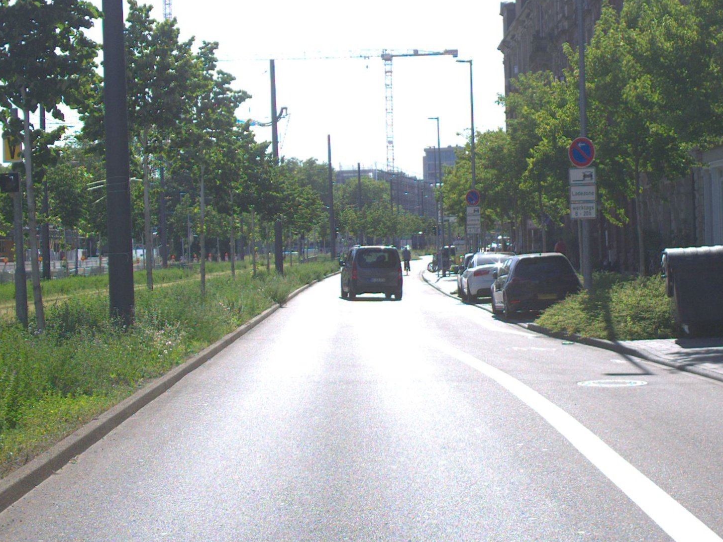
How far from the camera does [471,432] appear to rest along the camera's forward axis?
1418cm

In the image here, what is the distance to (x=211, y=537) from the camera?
9.15 meters

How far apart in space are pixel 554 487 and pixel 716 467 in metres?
1.48

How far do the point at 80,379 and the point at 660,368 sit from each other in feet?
29.0

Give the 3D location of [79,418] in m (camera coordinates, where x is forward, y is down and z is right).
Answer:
(14.28, 1.23, -2.36)

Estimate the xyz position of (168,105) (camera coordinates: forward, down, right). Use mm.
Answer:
(28122, -2723, -3185)

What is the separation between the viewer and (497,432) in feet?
46.9

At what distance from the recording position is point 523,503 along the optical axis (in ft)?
34.2

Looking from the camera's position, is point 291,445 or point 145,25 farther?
point 145,25

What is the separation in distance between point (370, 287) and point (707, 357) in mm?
33715

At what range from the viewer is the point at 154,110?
28108mm

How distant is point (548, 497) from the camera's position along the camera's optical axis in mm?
10517

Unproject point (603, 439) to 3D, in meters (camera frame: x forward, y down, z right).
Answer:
(13.74, 1.35, 1.95)

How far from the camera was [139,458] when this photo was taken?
12642 mm

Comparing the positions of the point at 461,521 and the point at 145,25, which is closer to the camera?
the point at 461,521

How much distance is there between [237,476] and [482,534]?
285 centimetres

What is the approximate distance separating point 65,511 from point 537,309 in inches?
1124

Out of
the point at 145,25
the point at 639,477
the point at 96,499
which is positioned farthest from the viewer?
the point at 145,25

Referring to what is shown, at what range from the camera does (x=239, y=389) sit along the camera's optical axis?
1899 cm

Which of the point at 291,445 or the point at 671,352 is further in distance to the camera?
the point at 671,352

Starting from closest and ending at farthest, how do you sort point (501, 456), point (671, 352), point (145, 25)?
point (501, 456)
point (671, 352)
point (145, 25)

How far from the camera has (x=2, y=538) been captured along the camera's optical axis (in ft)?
29.7

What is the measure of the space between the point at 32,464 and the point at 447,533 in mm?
3370
